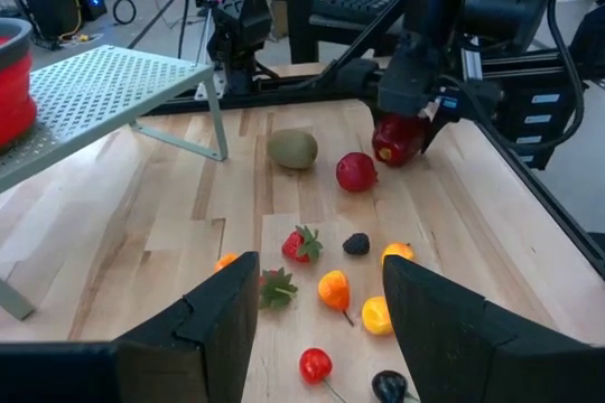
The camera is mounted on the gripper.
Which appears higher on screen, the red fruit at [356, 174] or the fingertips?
the red fruit at [356, 174]
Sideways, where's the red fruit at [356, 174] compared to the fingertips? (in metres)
0.068 right
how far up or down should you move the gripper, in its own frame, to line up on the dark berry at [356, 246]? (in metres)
0.108 down
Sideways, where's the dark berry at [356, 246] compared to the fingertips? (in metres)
0.057 right
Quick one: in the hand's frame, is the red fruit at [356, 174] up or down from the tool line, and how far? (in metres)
0.055 down
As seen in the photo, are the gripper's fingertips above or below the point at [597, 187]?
below
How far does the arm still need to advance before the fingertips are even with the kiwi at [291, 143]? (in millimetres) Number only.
370
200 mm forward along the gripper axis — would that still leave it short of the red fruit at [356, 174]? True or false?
true
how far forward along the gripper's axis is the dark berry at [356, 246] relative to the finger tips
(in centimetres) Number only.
23.1
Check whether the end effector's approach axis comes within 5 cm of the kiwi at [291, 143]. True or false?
true
